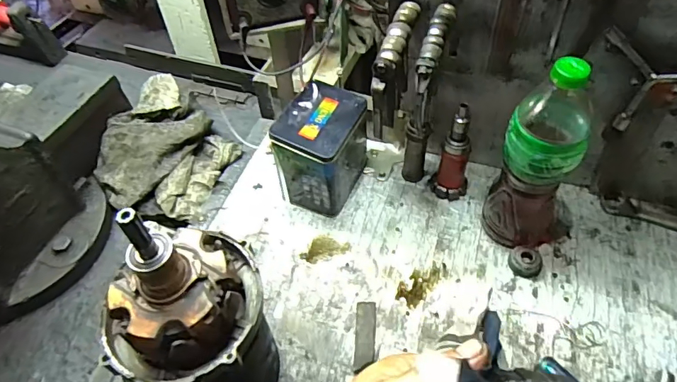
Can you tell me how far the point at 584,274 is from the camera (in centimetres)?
60.8

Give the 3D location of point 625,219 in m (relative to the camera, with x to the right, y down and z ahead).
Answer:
(0.381, 0.034, 0.653)

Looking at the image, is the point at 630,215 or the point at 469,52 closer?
the point at 469,52

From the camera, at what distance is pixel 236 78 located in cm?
86.9

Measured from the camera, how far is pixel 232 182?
72.9 centimetres

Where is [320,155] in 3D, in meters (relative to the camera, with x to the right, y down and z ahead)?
(-0.023, -0.046, 0.580)

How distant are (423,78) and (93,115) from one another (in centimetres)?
50.6

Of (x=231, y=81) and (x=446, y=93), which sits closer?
(x=446, y=93)

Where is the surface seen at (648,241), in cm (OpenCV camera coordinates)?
(39.5, 6.1, 63.1)

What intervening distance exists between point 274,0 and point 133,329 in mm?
375

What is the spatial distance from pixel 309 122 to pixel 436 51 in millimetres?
201

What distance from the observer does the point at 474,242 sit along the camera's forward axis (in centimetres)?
64.1

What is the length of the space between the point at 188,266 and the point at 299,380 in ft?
0.77

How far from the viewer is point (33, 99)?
0.69 meters

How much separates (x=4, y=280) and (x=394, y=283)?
50.5 cm

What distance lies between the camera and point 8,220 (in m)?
0.58

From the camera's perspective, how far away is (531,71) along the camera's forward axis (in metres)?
0.56

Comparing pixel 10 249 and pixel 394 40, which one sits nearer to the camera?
pixel 394 40

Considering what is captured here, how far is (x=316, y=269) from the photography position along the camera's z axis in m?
0.63

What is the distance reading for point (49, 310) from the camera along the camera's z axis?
641mm

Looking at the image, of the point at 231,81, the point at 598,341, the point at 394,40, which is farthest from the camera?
the point at 231,81

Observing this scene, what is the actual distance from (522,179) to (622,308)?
0.20 metres

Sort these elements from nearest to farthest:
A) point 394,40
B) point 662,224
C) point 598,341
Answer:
point 394,40
point 598,341
point 662,224
